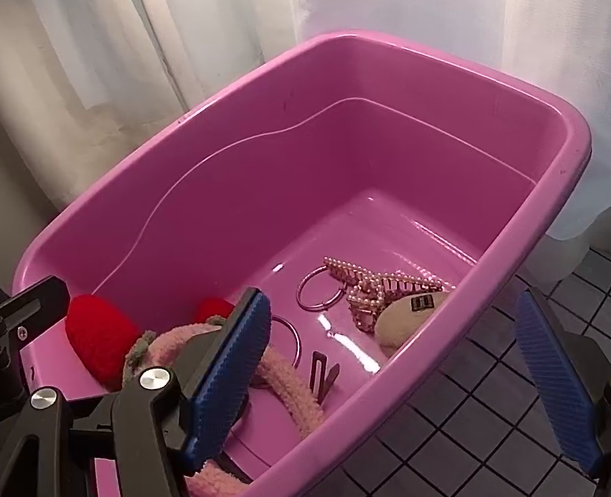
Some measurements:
depth excess of point (57,107) over point (479,431): 20.7 centimetres
depth excess of point (351,87) over point (315,493): 5.9 centimetres
depth excess of point (127,245) over point (534,161): 7.1 centimetres
the bench located at (526,447) → point (534,161) length: 22.1 centimetres
the bench located at (526,447) depth: 26.4 centimetres
distance from camera to point (404,454): 29.4 centimetres
